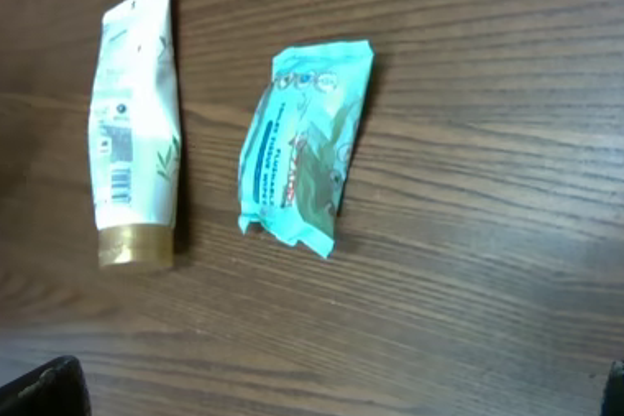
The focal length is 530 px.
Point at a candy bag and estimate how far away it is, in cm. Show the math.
Position in the image: (298, 150)
Endpoints: (278, 237), (320, 44)
Span in pixels = √((320 - 278)² + (237 - 44)²) = 198 px
Real span ≈ 12.0 cm
Depth = focal length × real span / span in pixels = 530 × 12.0 / 198 = 32.1 cm
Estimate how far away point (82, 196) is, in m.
0.442
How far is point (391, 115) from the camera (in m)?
0.321
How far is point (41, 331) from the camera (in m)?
0.458
